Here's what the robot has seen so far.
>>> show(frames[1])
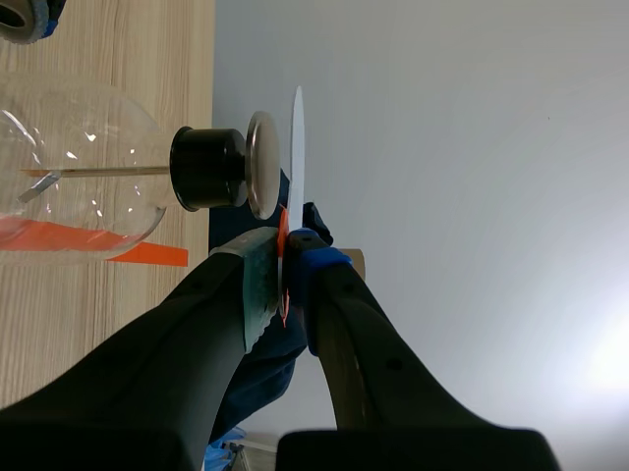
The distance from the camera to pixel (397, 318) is 132.4 cm.
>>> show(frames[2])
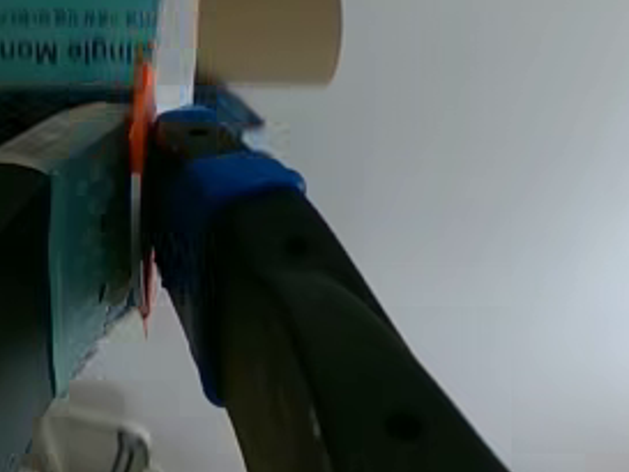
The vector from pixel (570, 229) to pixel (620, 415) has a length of 73.9 cm.
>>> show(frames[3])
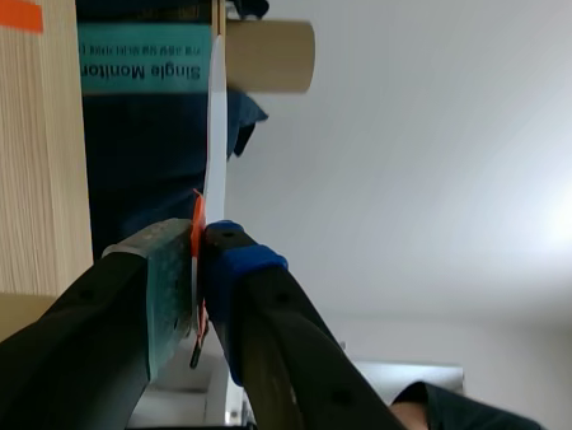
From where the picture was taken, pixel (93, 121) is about 46.7 cm away.
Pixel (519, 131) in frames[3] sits 127.3 cm from the camera.
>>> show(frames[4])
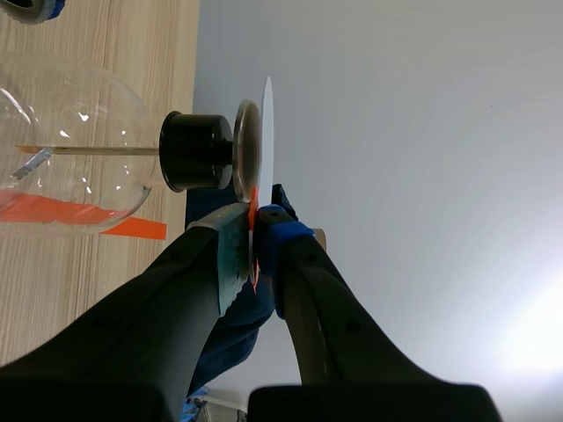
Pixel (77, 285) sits 26.8 cm from the camera.
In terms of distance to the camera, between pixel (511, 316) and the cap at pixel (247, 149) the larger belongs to pixel (511, 316).
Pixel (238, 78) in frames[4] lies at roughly 86.5 cm from the camera.
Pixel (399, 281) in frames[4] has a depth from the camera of 126.1 cm.
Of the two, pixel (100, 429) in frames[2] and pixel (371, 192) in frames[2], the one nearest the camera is pixel (371, 192) in frames[2].
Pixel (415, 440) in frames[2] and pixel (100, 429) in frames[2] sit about 207.6 cm from each other.
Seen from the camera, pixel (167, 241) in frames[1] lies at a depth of 39.4 cm.
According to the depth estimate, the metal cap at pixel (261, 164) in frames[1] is 16.3 cm from the camera.
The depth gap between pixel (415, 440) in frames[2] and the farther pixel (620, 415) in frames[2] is 201.1 cm.
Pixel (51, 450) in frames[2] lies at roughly 223.4 cm from the camera.
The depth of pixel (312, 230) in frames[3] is 176.1 cm.
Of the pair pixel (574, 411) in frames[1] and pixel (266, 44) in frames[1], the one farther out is pixel (574, 411) in frames[1].
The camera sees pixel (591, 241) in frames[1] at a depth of 107.5 cm.
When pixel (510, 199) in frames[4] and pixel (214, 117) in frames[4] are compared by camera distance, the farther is pixel (510, 199) in frames[4].
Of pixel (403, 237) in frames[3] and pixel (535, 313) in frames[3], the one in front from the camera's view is pixel (403, 237) in frames[3].
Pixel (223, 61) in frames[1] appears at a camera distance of 84.3 cm.
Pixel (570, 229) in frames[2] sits 150.7 cm from the camera.
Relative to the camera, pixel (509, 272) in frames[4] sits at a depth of 118.8 cm.
